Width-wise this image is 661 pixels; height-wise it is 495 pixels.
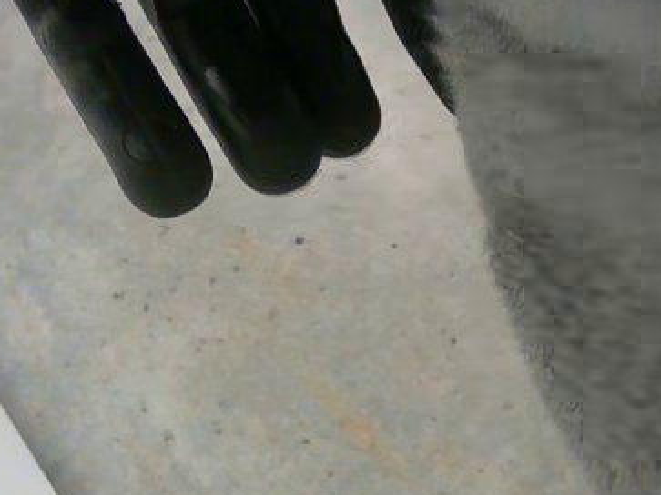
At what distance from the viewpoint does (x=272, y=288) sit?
61.3cm

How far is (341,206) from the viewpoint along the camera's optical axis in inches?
24.25

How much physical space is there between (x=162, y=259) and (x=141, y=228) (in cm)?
4.4

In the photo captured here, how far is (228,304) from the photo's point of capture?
0.624 metres

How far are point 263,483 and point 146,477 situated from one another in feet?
0.345

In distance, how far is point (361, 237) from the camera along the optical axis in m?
0.599

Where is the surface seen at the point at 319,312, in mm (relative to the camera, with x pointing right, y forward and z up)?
(-9, 590, -52)

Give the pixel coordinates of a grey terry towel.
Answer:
[641, 310]

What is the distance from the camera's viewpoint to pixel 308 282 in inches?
23.72

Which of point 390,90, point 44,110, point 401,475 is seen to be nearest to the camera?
point 401,475

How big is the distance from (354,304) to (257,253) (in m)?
0.104

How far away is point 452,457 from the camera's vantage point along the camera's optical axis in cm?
51.5

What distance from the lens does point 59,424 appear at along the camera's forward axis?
645 millimetres

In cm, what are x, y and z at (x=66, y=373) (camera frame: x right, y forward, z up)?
(-23.8, 65.9, -11.4)

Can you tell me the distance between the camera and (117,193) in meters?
0.709

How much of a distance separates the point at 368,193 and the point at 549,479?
0.264 metres

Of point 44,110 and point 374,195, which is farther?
point 44,110

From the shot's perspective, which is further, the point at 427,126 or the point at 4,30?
the point at 4,30
